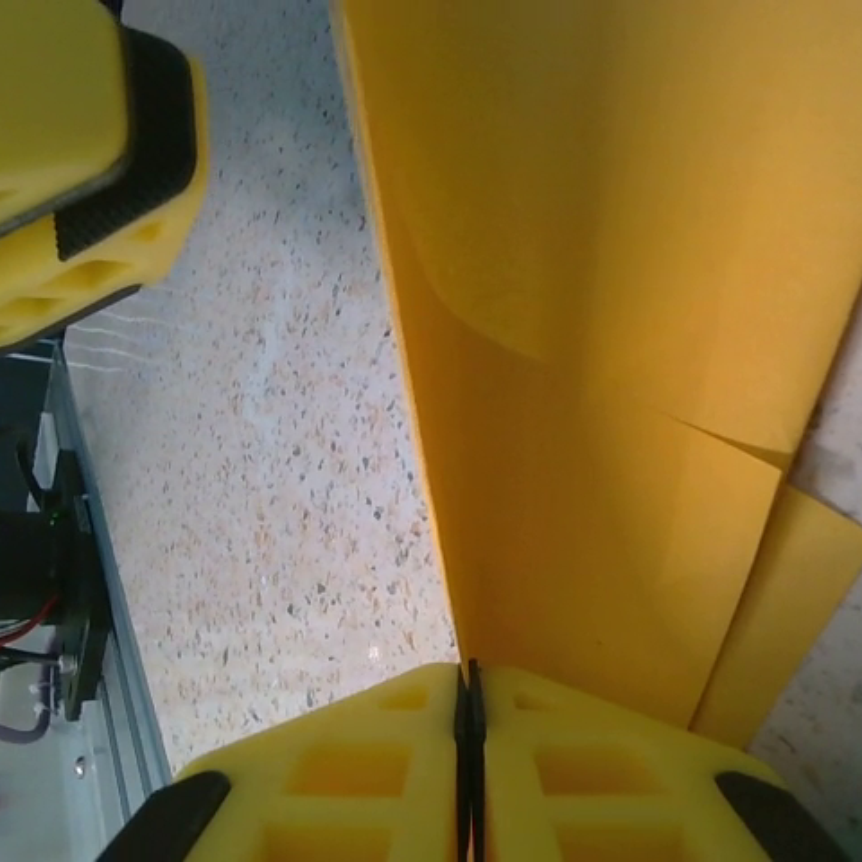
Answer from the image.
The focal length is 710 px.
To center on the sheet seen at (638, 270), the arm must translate right.
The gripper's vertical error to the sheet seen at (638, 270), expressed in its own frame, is 51 mm up.
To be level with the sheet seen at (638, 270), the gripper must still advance 24 mm.
